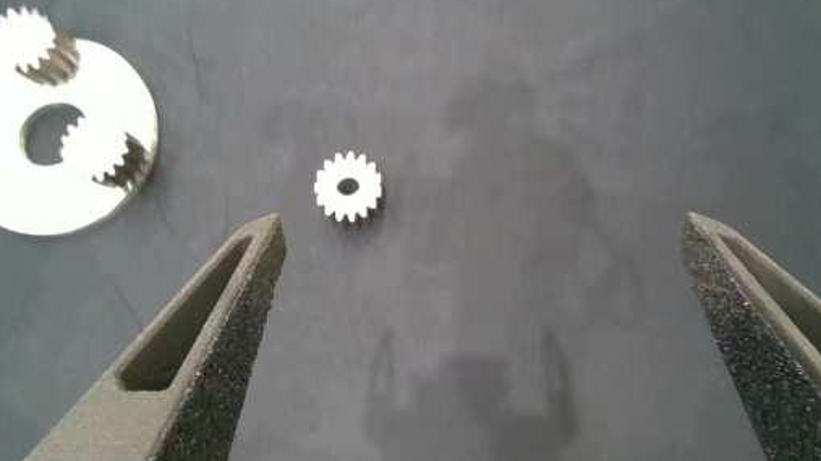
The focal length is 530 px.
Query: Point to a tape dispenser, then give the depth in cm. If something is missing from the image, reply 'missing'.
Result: missing
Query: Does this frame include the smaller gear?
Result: yes
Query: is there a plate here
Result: yes
